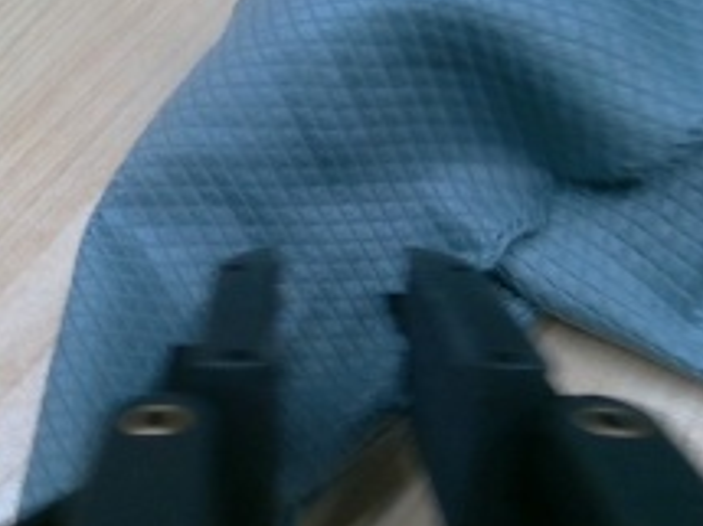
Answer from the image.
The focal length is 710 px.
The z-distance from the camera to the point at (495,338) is 3.1 inches.
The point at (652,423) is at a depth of 2.8 inches.
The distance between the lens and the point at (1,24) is 6.3 inches.
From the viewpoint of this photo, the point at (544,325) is 4.0 inches away.
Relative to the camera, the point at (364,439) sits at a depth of 3.8 inches.
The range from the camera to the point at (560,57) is 3.6 inches.
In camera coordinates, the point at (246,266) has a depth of 3.6 inches.
